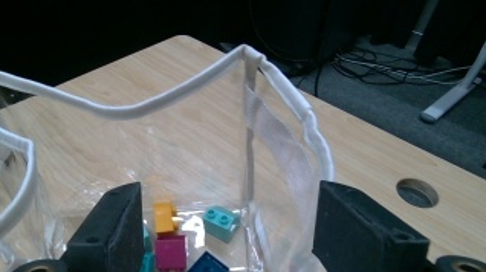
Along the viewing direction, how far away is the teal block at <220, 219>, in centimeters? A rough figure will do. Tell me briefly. Roughly 35 cm.
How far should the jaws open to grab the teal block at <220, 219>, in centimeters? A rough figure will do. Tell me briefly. The teal block at <220, 219>: about 4 cm.
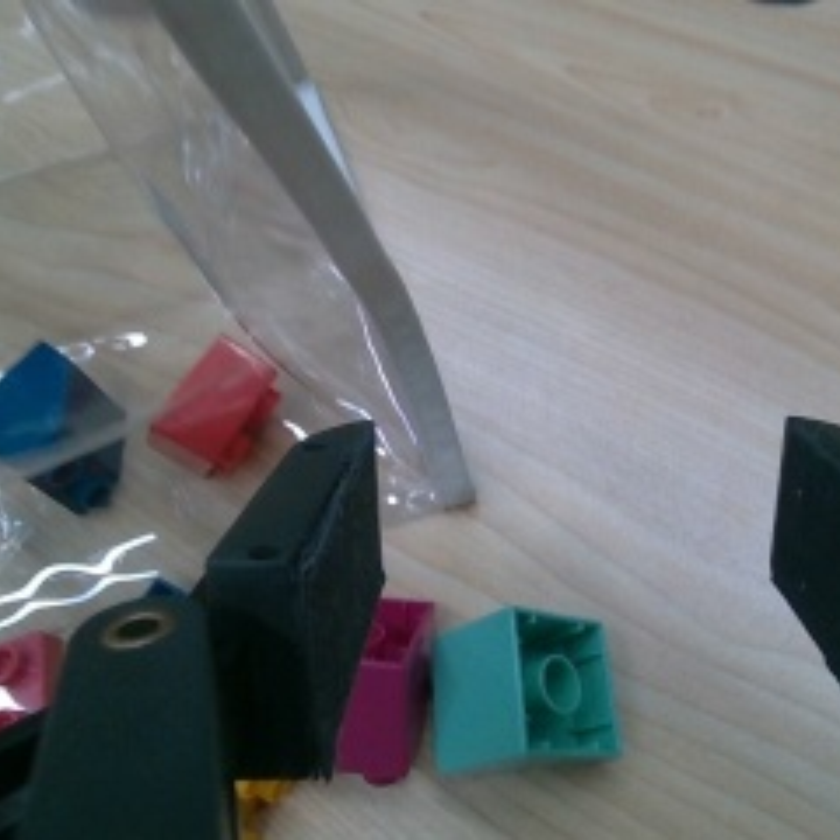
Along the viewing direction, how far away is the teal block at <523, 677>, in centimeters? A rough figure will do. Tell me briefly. Roughly 17 cm.
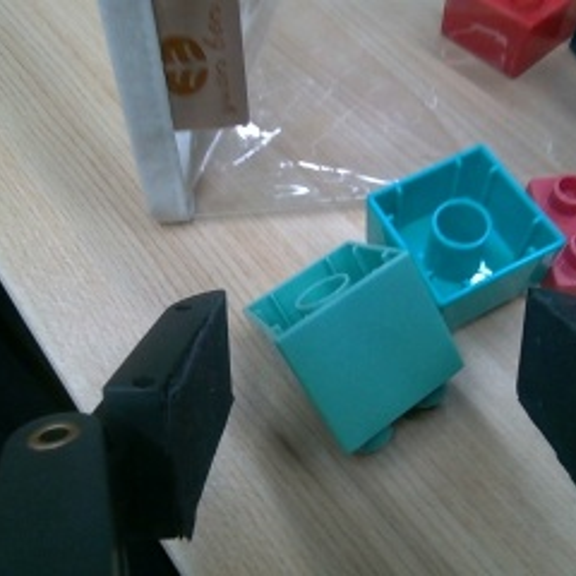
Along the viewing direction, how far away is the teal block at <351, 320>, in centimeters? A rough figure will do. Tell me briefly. Roughly 10 cm.
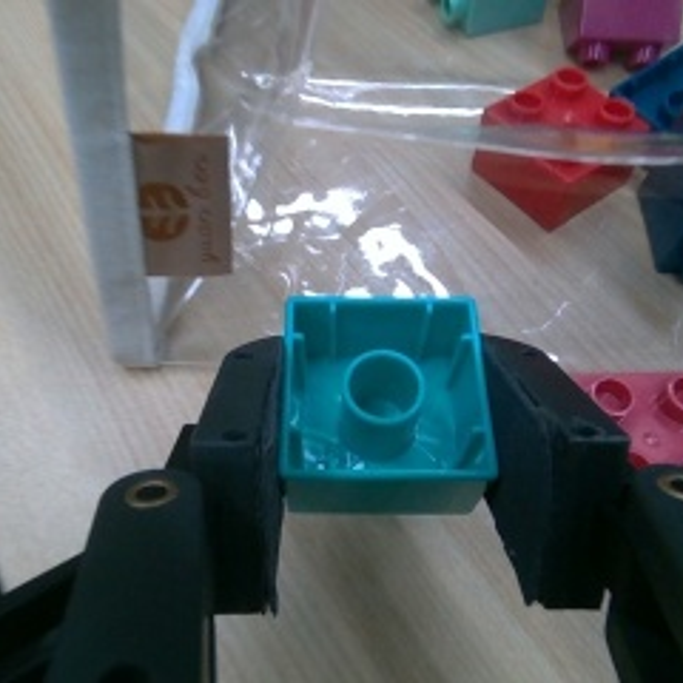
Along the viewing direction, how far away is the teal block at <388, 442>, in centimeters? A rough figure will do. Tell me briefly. Roughly 9 cm.
